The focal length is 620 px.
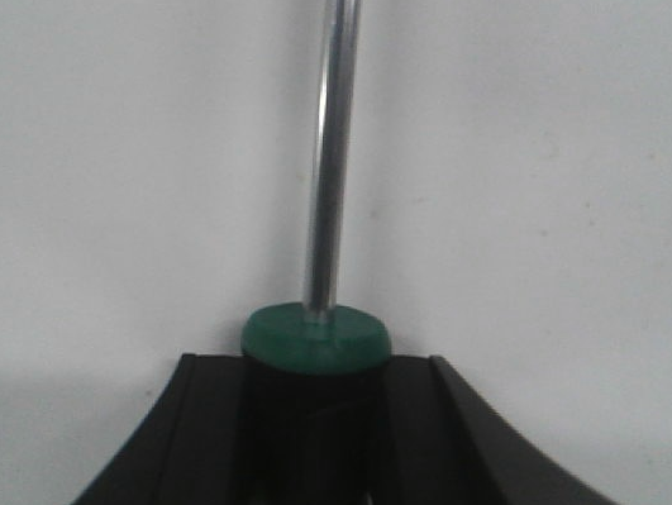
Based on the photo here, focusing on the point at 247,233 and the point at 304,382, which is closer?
the point at 304,382

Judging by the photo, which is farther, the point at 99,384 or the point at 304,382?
the point at 99,384

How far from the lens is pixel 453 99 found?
119mm

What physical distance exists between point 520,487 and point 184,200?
3.11 inches

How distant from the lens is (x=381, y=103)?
0.389ft

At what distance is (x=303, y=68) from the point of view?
11.7 cm

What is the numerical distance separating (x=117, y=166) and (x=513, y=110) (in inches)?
3.02

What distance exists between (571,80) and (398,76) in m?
0.032

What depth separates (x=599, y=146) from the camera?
121 mm

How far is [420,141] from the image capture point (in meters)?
0.120

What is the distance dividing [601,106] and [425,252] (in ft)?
0.140

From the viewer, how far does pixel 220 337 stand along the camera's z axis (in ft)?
0.417

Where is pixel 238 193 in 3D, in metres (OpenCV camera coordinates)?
(-0.019, -0.012, 0.122)

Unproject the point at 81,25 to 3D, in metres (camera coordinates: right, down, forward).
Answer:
(-0.047, -0.042, 0.115)

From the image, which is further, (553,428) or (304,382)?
(553,428)

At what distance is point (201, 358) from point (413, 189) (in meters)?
0.051

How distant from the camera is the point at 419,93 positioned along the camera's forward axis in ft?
0.388

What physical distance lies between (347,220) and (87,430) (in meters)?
0.069

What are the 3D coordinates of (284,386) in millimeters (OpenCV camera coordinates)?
(-8, 22, 102)

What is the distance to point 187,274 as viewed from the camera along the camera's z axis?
12.4 centimetres

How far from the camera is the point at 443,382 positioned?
107mm
